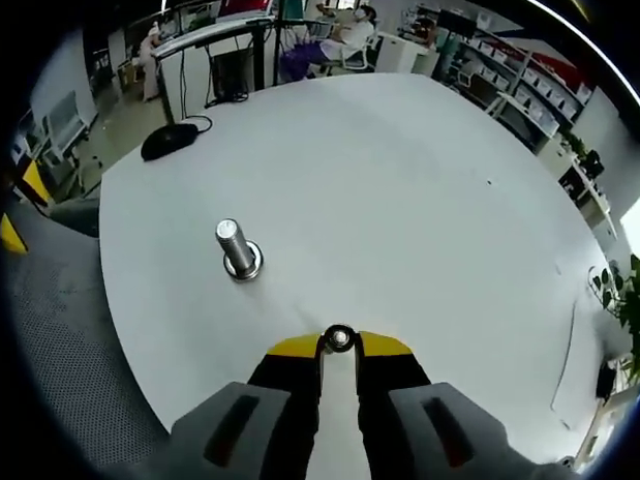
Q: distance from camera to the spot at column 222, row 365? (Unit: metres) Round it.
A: That's 0.15m.
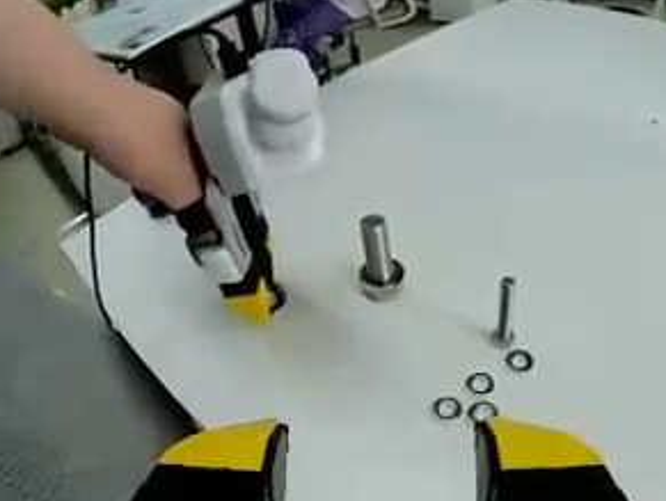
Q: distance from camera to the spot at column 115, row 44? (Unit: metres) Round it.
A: That's 0.60m.
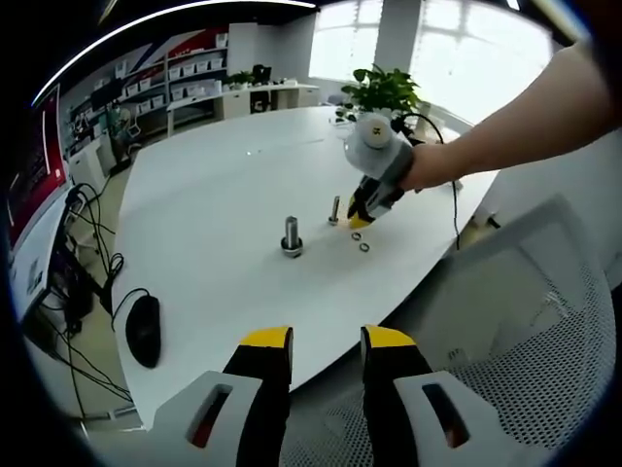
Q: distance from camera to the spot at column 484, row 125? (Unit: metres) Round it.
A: That's 0.18m.
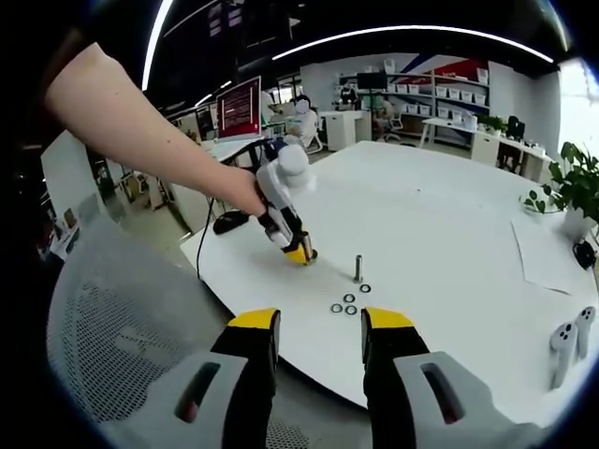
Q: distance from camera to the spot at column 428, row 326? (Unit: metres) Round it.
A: That's 0.23m.
